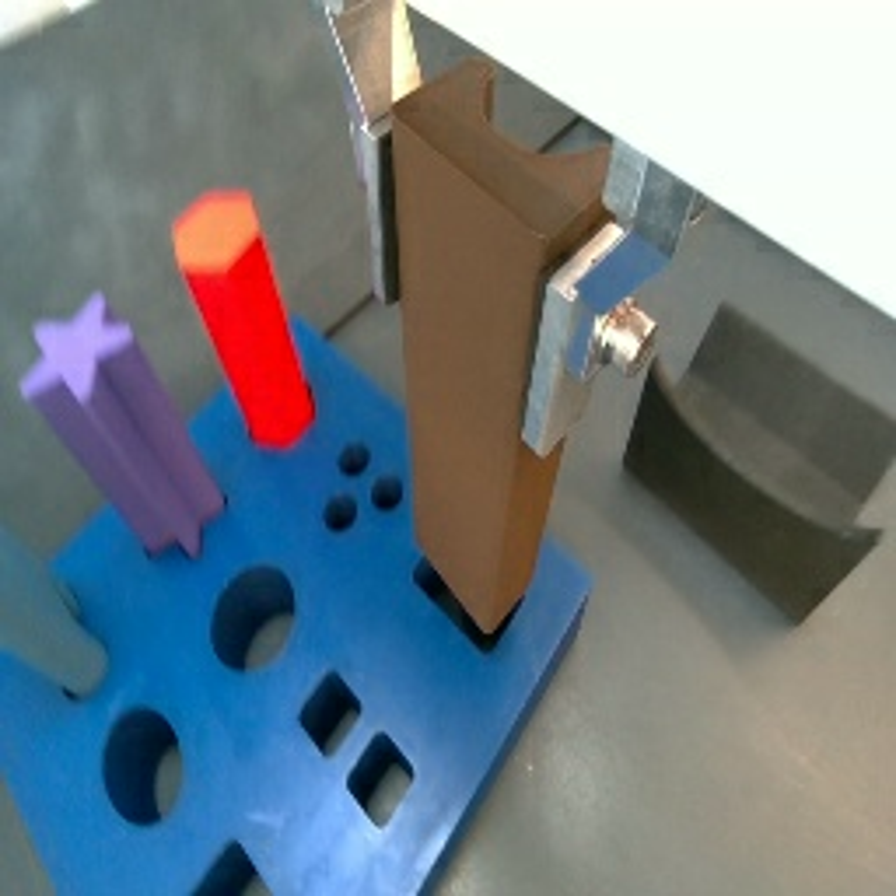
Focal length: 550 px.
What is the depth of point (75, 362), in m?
0.217
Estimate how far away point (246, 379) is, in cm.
28.1
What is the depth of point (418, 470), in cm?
20.7
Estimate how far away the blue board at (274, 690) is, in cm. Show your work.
True size ≈ 22.9 cm
Edges: (90, 527), (449, 845)
Size in the image = √((449 - 90)² + (845 - 527)²) = 480 px
Distance = focal length · true size / size in the image = 550 · 22.9 / 480 = 26.2 cm
